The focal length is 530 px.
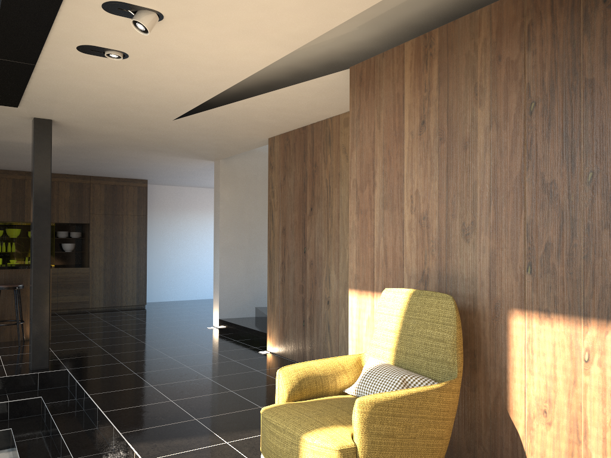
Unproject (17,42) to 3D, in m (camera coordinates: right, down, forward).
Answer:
(-1.90, -1.28, 3.48)

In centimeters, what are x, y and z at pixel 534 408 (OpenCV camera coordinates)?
(116, 87, 267)

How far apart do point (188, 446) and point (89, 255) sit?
7.95 metres

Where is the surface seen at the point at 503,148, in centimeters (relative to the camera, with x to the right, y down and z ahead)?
(106, -47, 284)

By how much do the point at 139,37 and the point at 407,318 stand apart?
245 cm

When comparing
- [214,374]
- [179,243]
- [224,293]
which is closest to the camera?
[214,374]

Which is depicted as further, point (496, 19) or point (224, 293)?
point (224, 293)

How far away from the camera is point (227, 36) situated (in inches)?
134

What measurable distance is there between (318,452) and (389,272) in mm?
1513

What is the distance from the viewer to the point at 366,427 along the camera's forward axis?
7.75 ft

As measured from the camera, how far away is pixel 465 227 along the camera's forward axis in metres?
3.05

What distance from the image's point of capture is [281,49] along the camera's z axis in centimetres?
363

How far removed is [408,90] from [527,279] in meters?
1.47

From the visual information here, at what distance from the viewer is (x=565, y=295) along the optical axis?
2539mm

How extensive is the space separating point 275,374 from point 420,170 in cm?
301

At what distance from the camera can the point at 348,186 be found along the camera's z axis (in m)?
5.31

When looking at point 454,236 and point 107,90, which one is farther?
point 107,90

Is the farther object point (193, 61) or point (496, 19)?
point (193, 61)

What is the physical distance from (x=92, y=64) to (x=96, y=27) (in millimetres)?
756

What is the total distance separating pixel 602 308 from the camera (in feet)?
7.85

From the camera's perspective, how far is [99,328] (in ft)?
27.4

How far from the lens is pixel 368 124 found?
149 inches

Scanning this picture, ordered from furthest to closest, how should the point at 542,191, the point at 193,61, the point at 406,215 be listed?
1. the point at 193,61
2. the point at 406,215
3. the point at 542,191
